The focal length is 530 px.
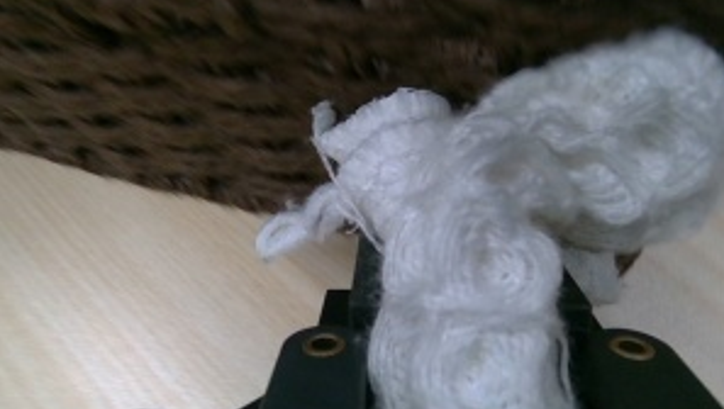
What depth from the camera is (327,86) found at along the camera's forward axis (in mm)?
77

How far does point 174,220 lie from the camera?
0.490 ft

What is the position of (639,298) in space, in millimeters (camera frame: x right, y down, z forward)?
(67, 23, 123)

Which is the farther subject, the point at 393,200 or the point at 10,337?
the point at 10,337

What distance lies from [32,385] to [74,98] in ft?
0.234

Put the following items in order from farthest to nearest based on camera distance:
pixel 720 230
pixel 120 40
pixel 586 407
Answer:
pixel 720 230, pixel 120 40, pixel 586 407

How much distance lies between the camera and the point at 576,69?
0.060 metres

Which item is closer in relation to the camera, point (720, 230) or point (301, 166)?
point (301, 166)

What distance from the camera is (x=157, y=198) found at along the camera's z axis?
153mm

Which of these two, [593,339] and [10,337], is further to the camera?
[10,337]

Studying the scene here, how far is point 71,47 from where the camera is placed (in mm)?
102

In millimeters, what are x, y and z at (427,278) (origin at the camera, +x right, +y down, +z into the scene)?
(9, 10, 68)

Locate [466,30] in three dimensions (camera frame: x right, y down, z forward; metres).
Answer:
(0.014, -0.024, 0.072)

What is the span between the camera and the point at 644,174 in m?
0.062

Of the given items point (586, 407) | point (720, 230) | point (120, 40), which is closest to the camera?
point (586, 407)

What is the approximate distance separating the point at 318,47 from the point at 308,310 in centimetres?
7.1

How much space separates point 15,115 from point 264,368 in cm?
9.0

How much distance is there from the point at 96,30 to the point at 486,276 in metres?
0.078

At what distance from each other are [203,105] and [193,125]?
10mm

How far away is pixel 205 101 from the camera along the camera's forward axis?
0.105 metres

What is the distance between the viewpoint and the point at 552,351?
64mm

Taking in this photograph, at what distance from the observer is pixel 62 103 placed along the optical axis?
0.124 m

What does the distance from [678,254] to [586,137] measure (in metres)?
0.085
